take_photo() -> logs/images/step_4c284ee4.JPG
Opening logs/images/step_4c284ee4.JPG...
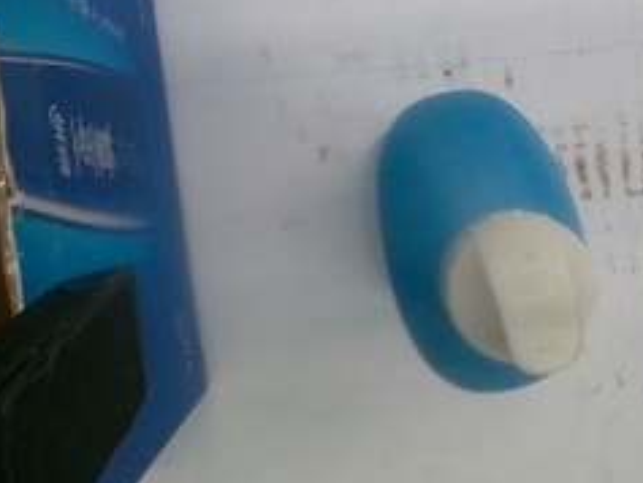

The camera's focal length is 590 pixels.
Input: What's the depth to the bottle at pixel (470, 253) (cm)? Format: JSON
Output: {"result_cm": 12.5}
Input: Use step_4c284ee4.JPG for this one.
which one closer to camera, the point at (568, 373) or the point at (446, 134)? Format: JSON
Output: {"result": "point at (446, 134)"}
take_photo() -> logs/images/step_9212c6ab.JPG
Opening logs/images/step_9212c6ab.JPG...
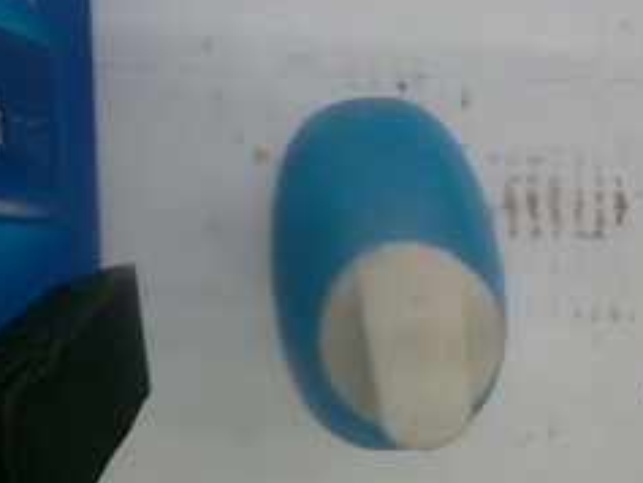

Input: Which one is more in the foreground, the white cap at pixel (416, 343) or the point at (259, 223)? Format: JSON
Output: {"result": "white cap at pixel (416, 343)"}
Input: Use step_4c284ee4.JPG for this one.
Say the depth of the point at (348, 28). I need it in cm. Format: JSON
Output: {"result_cm": 30.4}
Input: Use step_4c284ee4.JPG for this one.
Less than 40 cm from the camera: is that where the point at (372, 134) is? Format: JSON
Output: {"result": true}
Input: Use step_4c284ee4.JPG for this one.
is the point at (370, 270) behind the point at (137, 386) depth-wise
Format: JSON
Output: {"result": true}
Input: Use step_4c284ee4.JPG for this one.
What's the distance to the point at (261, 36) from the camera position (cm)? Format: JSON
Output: {"result_cm": 30.6}
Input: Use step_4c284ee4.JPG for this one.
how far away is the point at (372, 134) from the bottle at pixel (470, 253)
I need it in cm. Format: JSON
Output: {"result_cm": 19.3}
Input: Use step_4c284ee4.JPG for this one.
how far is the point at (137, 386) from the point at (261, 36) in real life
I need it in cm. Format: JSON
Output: {"result_cm": 24.6}
